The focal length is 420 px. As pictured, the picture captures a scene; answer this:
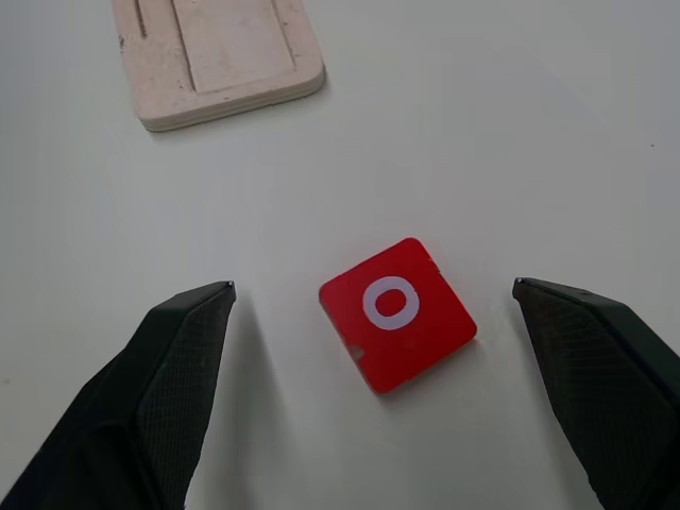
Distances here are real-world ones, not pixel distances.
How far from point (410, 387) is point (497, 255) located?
4.6 centimetres

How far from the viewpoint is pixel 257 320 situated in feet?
0.39

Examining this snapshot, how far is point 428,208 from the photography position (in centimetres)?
13.0

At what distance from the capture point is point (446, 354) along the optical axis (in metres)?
0.11

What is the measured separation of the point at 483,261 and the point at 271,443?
7.8cm

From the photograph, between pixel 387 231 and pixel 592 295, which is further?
pixel 387 231

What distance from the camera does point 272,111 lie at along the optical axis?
0.14 meters

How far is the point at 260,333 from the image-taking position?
0.388 ft

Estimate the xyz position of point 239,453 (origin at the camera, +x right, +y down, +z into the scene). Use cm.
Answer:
(-2.5, 5.3, 11.0)

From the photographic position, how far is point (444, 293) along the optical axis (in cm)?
11.1

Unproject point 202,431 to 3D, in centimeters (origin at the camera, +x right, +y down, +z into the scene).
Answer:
(-2.5, 3.4, 8.0)

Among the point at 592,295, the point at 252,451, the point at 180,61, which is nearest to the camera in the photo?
the point at 592,295

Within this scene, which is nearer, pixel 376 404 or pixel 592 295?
pixel 592 295

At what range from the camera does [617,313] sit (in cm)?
7.2

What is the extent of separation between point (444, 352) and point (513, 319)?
2.5 cm

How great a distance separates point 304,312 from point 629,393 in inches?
3.04

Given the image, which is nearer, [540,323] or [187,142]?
[540,323]

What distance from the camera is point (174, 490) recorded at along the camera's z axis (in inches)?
2.60

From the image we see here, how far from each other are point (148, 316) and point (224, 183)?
6.9cm

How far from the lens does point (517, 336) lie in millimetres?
117

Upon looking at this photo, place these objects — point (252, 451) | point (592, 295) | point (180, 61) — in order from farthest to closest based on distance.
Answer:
point (180, 61), point (252, 451), point (592, 295)

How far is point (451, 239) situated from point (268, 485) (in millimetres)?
84

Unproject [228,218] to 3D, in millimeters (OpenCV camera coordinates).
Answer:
(-32, -11, 130)
